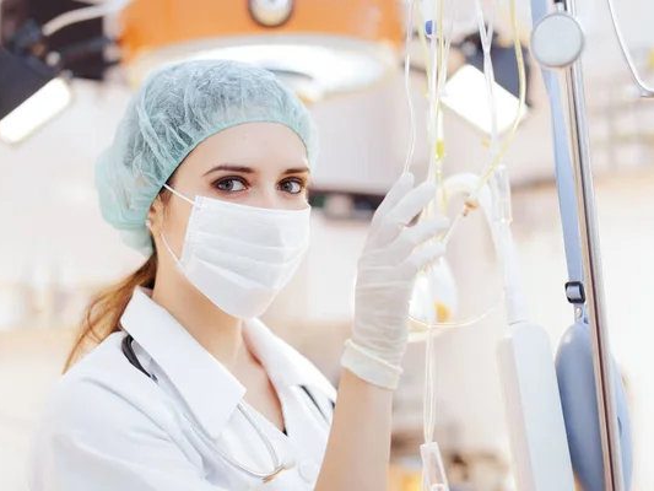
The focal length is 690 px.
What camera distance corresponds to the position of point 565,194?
74 centimetres

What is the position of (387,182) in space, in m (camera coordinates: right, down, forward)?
(0.29, -0.30, 3.29)

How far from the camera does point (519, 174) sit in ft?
8.91

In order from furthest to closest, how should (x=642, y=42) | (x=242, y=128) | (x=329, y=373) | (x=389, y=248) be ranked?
(x=329, y=373), (x=642, y=42), (x=242, y=128), (x=389, y=248)

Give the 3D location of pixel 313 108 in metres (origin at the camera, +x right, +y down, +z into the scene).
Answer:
(-0.06, -0.62, 3.14)

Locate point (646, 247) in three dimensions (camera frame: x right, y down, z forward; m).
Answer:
(1.04, 0.01, 2.26)

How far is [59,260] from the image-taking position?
223cm

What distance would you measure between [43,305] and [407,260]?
176 centimetres

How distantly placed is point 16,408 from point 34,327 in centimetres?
29

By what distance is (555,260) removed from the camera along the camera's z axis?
2589mm

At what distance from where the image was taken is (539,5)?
2.50 feet

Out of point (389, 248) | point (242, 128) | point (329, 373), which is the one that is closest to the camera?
point (389, 248)

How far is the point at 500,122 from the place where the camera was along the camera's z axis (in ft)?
4.04

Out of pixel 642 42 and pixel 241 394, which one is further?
pixel 642 42

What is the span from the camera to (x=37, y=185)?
2.22m

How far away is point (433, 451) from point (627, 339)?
176 cm

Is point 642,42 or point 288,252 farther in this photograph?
point 642,42

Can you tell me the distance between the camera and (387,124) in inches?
133

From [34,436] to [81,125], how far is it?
1.55m

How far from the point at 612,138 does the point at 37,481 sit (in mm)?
1987

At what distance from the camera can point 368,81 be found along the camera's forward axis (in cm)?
142

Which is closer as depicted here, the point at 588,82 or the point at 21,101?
the point at 21,101

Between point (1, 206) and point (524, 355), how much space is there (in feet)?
6.24
